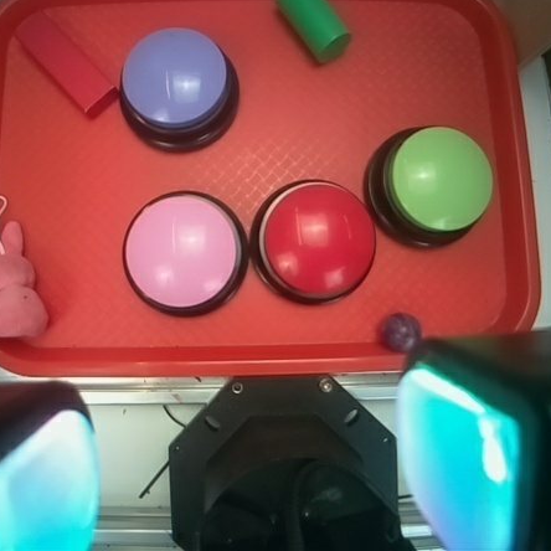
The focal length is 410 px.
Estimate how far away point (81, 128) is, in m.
0.30
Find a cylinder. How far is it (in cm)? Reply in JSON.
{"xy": [313, 14], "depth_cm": 28.5}
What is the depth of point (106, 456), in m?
0.29
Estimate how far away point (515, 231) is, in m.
0.30
